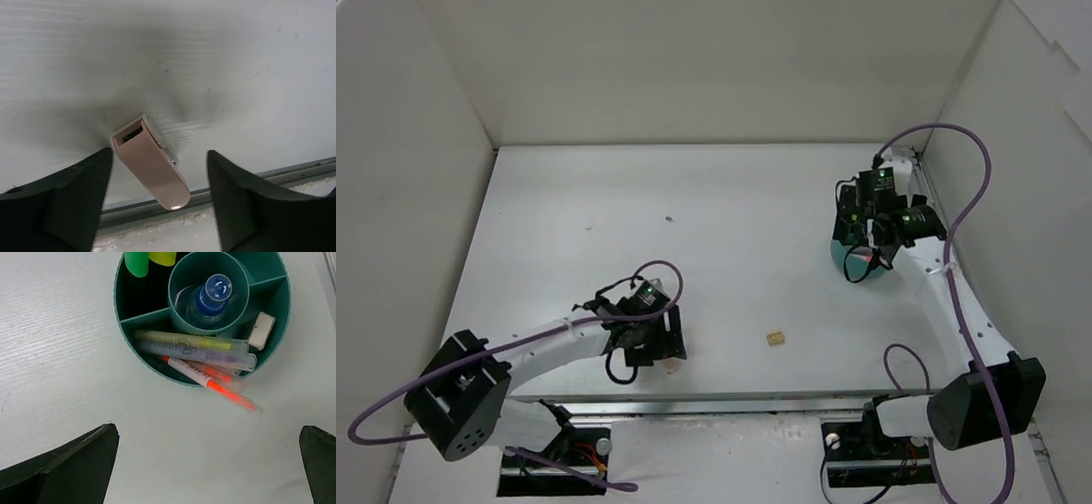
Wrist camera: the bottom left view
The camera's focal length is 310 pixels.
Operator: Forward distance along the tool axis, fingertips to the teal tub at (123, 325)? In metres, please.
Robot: 0.12 metres
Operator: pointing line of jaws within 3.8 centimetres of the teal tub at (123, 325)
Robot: no
